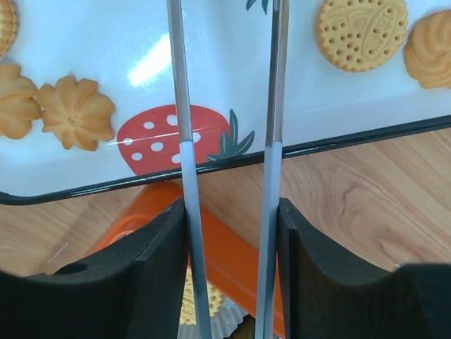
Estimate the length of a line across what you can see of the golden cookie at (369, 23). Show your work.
Physical size ~ 4.9 cm
Opposite edges: (316, 23), (406, 23)
Apparent size = 406 - 316 = 90 px
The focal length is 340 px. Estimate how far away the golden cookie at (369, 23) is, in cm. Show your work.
Distance from the camera = focal length * physical size / apparent size = 340 * 4.9 / 90 = 18.5 cm
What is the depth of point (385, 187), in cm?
21.9
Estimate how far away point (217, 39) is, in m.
0.189
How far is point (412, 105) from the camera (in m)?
0.195
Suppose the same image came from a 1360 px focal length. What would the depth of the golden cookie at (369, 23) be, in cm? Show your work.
Distance from the camera = focal length * physical size / apparent size = 1360 * 4.9 / 90 = 74.0 cm
